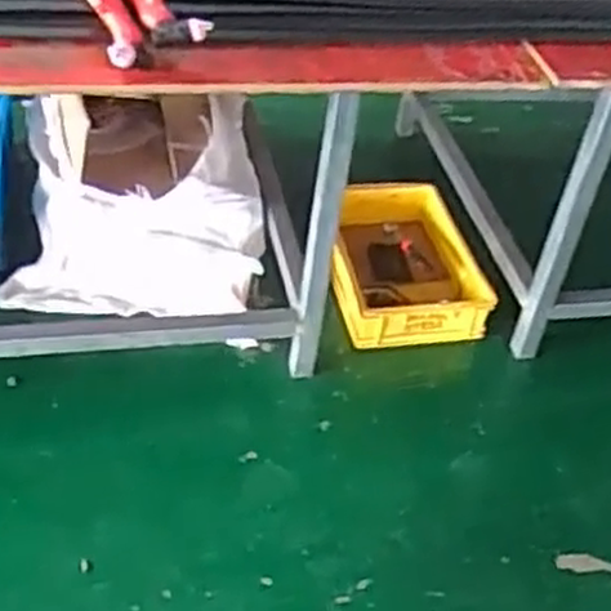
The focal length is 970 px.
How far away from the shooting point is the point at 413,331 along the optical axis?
1.970 metres

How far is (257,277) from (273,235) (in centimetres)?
11.6

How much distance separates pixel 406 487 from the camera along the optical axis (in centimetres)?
174.5

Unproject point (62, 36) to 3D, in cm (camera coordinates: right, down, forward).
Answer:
(-32.7, -36.2, 128.2)

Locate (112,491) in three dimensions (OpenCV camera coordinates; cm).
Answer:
(-33.2, 31.9, 169.8)

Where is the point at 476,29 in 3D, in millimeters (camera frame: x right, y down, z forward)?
(254, -412, 1409)

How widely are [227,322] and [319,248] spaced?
9.25 inches

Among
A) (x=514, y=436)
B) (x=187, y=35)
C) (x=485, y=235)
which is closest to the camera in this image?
(x=187, y=35)

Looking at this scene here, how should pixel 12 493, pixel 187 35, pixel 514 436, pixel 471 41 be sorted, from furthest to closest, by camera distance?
pixel 514 436 > pixel 12 493 > pixel 471 41 > pixel 187 35

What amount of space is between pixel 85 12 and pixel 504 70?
1.956 ft

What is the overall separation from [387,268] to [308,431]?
0.541 m

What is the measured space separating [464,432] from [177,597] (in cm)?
61.8

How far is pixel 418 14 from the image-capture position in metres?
1.413

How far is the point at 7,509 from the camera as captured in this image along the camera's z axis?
1640 mm

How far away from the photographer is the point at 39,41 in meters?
1.272

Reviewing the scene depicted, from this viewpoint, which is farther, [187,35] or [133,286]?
[133,286]

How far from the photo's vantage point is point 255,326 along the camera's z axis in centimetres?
180.5

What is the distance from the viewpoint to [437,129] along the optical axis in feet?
8.247

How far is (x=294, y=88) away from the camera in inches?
51.00

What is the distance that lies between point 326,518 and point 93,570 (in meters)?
0.393

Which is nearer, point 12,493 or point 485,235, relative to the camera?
point 12,493

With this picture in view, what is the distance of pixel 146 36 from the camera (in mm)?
1254

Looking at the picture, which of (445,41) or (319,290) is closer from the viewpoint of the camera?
(445,41)
